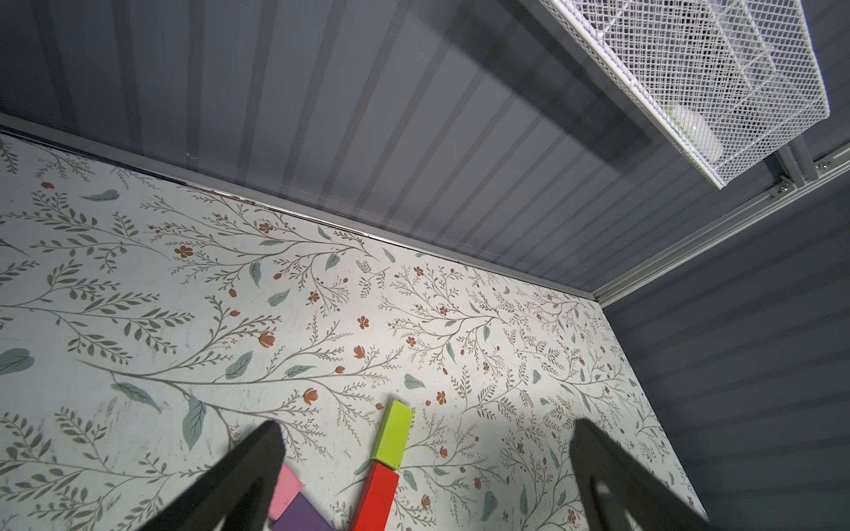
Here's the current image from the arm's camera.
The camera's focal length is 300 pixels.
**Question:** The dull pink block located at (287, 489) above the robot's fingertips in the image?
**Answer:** No.

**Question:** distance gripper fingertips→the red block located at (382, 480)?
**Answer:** roughly 25.5 centimeters

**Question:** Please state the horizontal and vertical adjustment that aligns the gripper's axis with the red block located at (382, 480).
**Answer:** Move 4.2 centimeters left and 22.6 centimeters down.

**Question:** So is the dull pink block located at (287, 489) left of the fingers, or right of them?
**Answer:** left

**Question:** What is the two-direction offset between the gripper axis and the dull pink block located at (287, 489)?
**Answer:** You'd move 11.7 centimeters left and 18.7 centimeters down.

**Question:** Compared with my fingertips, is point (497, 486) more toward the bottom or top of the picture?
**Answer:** Point (497, 486) is nearer the bottom of the picture than the fingertips.

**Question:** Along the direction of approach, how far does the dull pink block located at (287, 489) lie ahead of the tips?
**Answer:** 8.3 centimeters or so.

